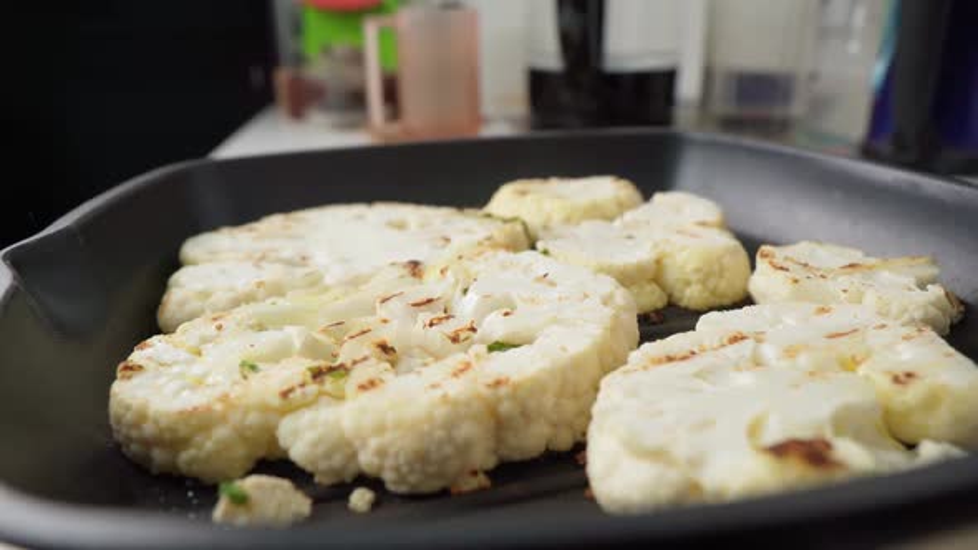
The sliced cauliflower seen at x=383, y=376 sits 29.7 centimeters from the camera.
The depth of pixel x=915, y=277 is 34.5 centimeters.
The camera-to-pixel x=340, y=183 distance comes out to 42.5 centimeters.
